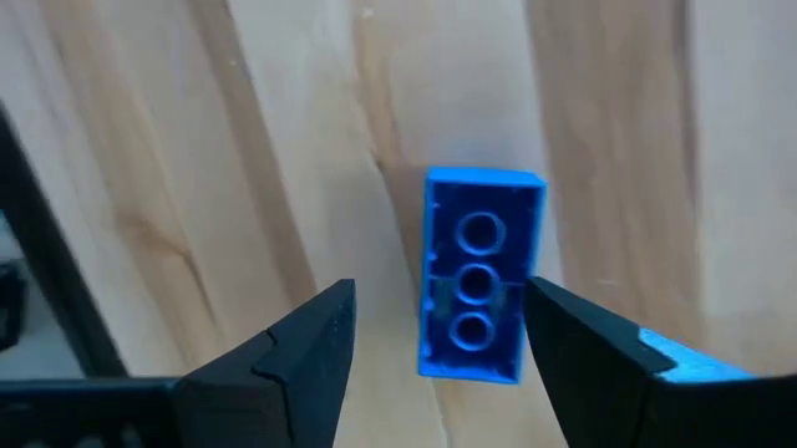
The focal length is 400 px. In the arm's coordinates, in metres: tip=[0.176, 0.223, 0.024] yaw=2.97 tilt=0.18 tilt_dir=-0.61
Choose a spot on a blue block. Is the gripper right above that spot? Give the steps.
Blue block: at (480, 294)
Where the gripper would land: (449, 273)
Error right in the picture ≈ 0.010 m
Error up in the picture ≈ -0.006 m
Picture right, in the arm's axes = (cos(yaw), sin(yaw)) = (cos(2.97), sin(2.97)) = (-0.985, 0.171)
Picture up, in the arm's axes = (-sin(yaw), cos(yaw)) = (-0.171, -0.985)
Move = error right × picture right + error up × picture up = 0.010 × (-0.985, 0.171) + (-0.006) × (-0.171, -0.985) = (-0.009, 0.008) m
Goal = tip + move = (0.176, 0.223) + (-0.009, 0.008) = (0.167, 0.231) m
Length of the move = √((-0.009)² + 0.008²) = 0.012 m
Lined up (within 0.02 m)? 0.012 < 0.02, so yes
